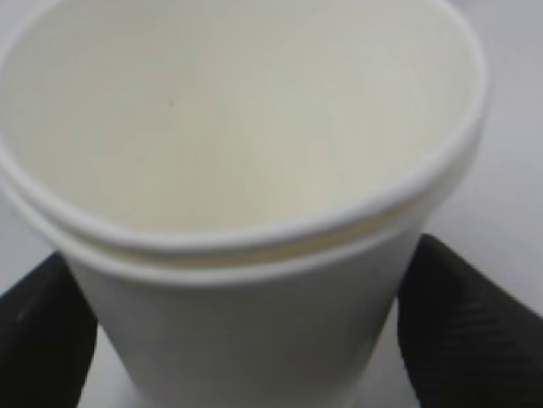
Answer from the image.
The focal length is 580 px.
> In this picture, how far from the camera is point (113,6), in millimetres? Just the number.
100
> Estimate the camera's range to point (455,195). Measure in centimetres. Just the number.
17.7
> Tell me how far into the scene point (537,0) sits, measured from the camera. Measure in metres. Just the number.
0.270
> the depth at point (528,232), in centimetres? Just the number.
16.7
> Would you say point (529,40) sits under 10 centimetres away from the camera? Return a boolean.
False
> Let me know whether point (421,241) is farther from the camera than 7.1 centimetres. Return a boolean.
True
